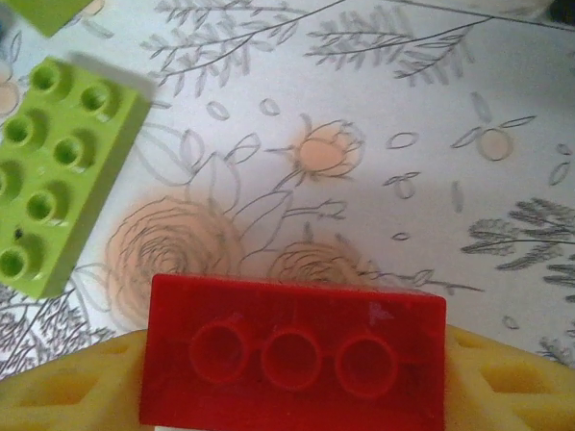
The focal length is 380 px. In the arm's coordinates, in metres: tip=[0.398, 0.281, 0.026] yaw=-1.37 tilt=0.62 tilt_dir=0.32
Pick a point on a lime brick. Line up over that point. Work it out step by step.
Lime brick: at (42, 191)
Where the gripper would land: (288, 349)
Offset right in the image ≈ -0.064 m
Offset up in the image ≈ 0.041 m
Image right, in the arm's axes = (cos(yaw), sin(yaw)) = (cos(-1.37), sin(-1.37)) = (0.199, -0.980)
Image up, in the arm's axes = (-sin(yaw), cos(yaw)) = (0.980, 0.199)
Move = offset right · image right + offset up · image up = -0.064 · (0.199, -0.980) + 0.041 · (0.980, 0.199) = (0.027, 0.071) m
Goal = tip + move = (0.398, 0.281) + (0.027, 0.071) = (0.425, 0.352) m
Length of the move = √(0.027² + 0.071²) = 0.076 m
Lined up to begin with (within 0.02 m)? 0.076 ≥ 0.02, so no
